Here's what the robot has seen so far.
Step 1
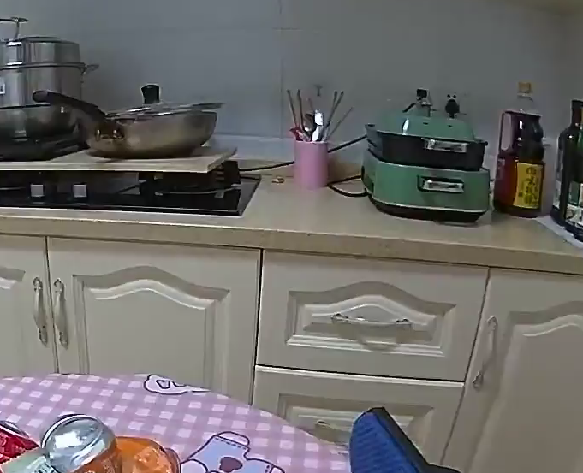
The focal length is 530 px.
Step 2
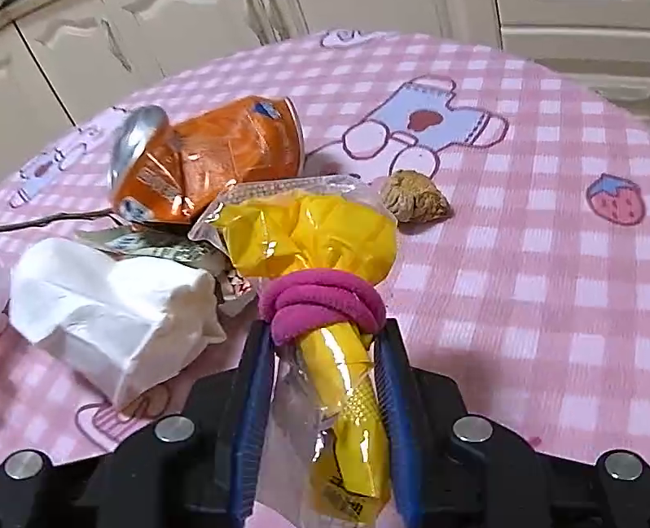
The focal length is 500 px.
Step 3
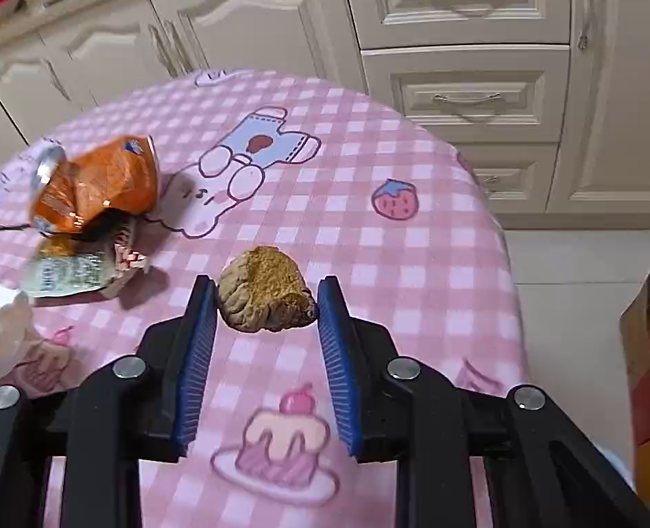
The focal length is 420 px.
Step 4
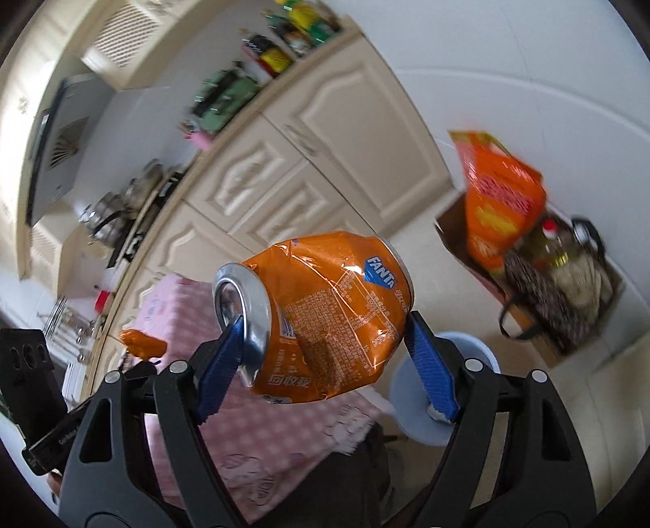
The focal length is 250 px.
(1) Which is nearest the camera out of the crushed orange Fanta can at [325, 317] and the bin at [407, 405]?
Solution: the crushed orange Fanta can
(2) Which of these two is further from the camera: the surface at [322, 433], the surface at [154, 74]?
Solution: the surface at [154, 74]
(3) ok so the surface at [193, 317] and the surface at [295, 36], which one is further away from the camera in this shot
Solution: the surface at [295, 36]
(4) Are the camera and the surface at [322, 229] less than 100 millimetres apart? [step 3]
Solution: no
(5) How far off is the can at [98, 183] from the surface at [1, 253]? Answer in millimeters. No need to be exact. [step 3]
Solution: 153 millimetres
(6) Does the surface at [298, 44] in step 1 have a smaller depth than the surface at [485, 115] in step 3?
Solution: no
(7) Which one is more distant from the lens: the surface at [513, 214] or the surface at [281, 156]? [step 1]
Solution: the surface at [281, 156]
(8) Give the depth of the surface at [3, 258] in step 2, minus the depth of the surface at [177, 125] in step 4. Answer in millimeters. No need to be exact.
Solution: -729 millimetres
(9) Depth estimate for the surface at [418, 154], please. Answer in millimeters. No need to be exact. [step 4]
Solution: 848 millimetres
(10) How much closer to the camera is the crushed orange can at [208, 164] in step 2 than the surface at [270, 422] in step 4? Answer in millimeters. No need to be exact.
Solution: 36 millimetres
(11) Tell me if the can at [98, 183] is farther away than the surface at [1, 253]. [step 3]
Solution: no
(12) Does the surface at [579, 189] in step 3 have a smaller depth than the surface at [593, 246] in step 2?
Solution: no
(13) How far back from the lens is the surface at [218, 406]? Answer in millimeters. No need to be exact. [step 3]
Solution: 181 millimetres
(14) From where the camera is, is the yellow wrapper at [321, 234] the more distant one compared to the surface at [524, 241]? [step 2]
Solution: no
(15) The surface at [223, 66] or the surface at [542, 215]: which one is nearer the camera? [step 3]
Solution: the surface at [223, 66]
